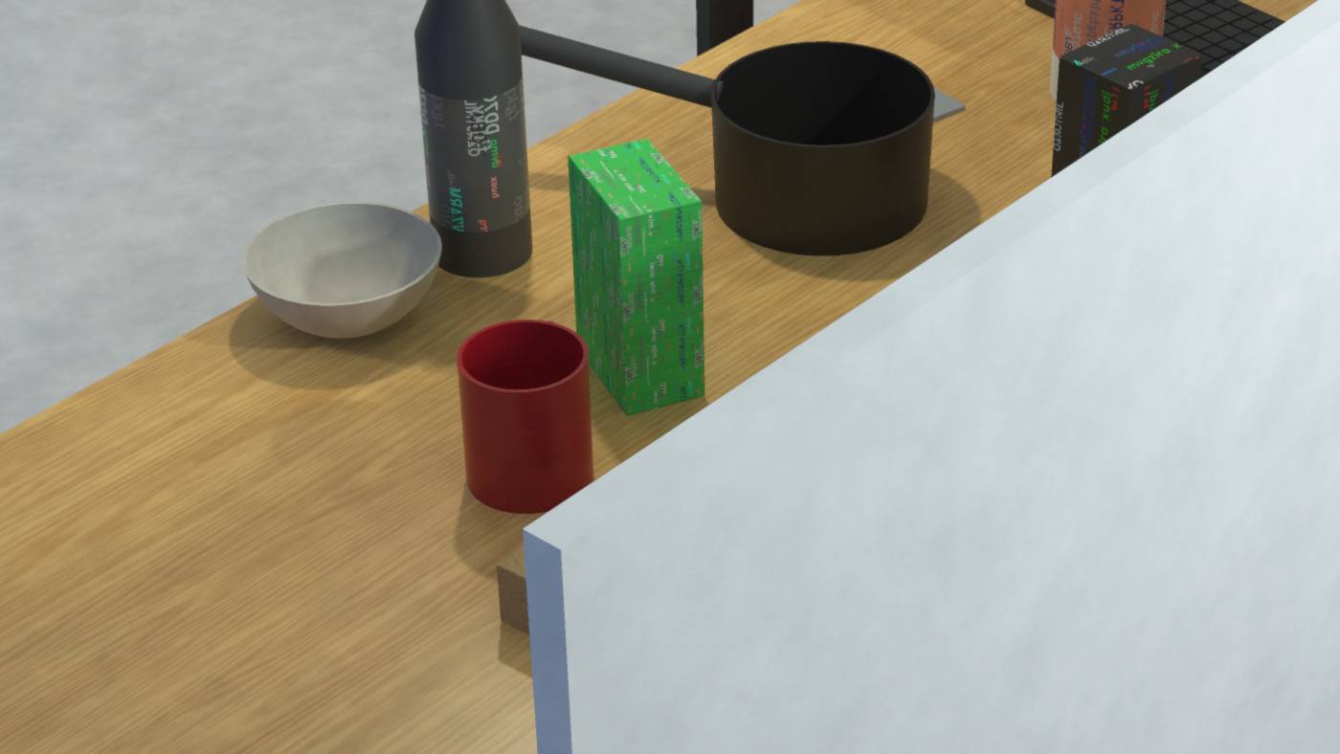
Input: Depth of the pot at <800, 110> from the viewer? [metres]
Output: It's 2.12 m away.
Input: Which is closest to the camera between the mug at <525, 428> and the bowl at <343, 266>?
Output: The closer one is the mug.
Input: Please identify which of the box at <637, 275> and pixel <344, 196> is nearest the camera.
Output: Looks like the box at <637, 275>.
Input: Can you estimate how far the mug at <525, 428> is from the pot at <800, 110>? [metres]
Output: It comes to 0.52 m.
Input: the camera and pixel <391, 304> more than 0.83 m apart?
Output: Yes
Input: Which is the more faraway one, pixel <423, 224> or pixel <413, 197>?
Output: The farther one is pixel <413, 197>.
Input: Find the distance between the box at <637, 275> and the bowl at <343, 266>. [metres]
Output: About 0.30 m, straight-line.
